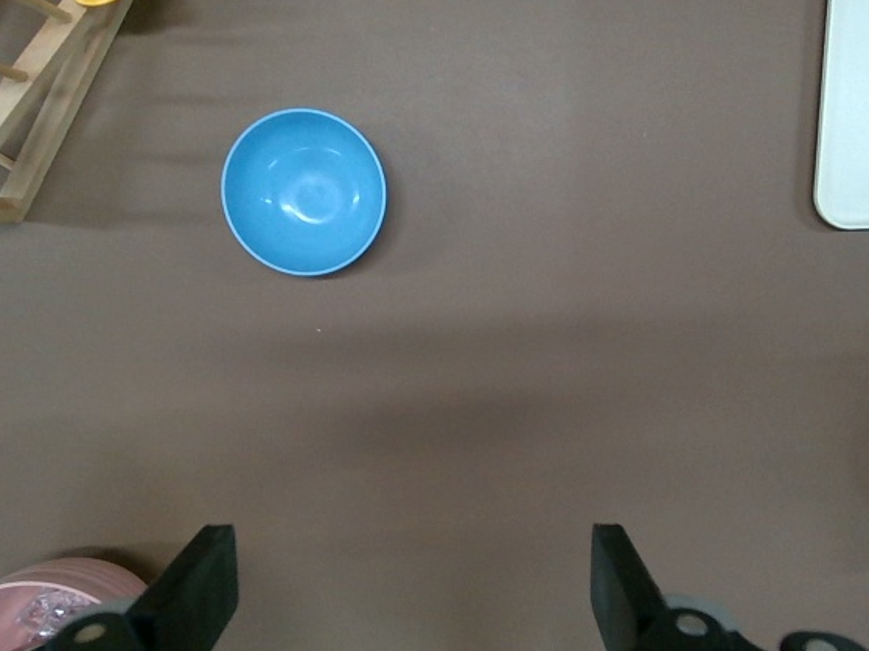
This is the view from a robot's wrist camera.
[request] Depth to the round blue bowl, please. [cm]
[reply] 53.5 centimeters.
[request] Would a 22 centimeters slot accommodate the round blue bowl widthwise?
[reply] Yes.
